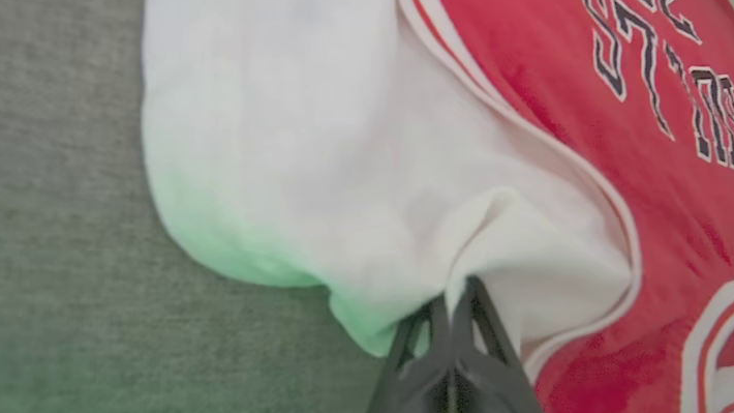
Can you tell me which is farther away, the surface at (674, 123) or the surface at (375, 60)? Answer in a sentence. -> From the camera's viewpoint, the farther of the surface at (674, 123) and the surface at (375, 60) is the surface at (674, 123).
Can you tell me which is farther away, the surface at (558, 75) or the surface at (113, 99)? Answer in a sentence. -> From the camera's viewpoint, the farther of the surface at (558, 75) and the surface at (113, 99) is the surface at (558, 75).
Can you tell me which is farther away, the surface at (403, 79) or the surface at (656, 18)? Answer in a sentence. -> From the camera's viewpoint, the farther of the surface at (403, 79) and the surface at (656, 18) is the surface at (656, 18).
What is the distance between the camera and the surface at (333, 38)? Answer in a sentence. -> The camera is separated from the surface at (333, 38) by 12.3 cm.
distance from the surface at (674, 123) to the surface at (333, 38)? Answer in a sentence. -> The surface at (674, 123) and the surface at (333, 38) sit about 15.9 cm from each other.
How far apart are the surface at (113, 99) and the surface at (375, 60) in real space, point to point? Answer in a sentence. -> As the crow flies, the surface at (113, 99) to the surface at (375, 60) is 5.6 cm.
